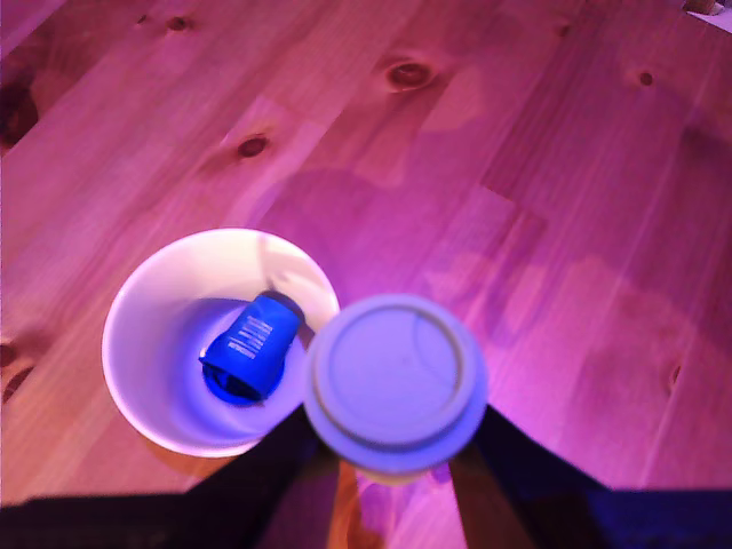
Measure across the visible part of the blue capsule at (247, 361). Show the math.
Physical span ≈ 5.4 cm
Opposite edges: (215, 395), (299, 308)
Span in the image = √((299 − 215)² + (395 − 308)²) = 121 px
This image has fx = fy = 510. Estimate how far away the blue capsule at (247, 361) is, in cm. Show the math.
Depth = focal length × physical span ÷ span in the image = 510 × 5.4 ÷ 121 = 22.8 cm
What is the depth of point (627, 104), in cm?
32.7
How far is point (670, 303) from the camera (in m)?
0.284
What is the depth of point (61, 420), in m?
0.238
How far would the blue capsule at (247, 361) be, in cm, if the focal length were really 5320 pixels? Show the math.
Depth = focal length × physical span ÷ span in the image = 5320 × 5.4 ÷ 121 = 237.4 cm
